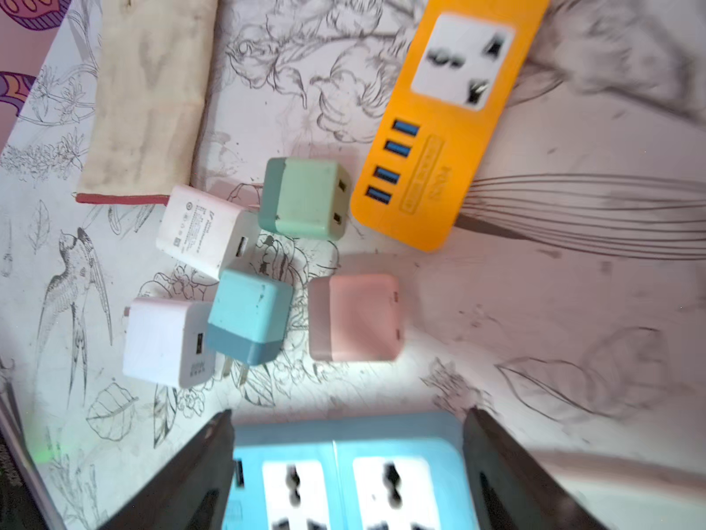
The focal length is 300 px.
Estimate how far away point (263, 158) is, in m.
0.210
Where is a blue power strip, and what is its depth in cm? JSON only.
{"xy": [346, 476], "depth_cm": 13.7}
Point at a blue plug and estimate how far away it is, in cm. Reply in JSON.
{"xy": [248, 316], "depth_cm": 17.0}
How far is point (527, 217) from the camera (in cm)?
15.0
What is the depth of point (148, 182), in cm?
22.2
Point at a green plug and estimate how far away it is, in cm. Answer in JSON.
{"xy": [306, 197], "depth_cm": 16.5}
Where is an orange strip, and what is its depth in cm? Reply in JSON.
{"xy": [445, 124], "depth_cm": 13.3}
